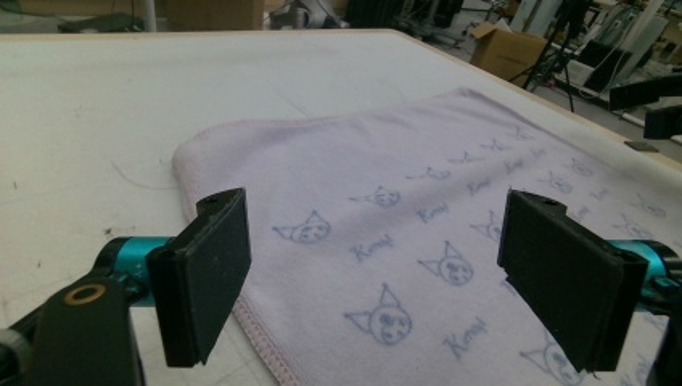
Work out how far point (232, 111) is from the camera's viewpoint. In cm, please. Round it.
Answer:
27
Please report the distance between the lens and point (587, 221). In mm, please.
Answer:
257
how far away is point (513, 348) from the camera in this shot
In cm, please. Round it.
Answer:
16
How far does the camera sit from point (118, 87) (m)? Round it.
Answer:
0.26
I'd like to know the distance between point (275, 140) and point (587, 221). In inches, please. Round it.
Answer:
9
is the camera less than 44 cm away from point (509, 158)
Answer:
yes
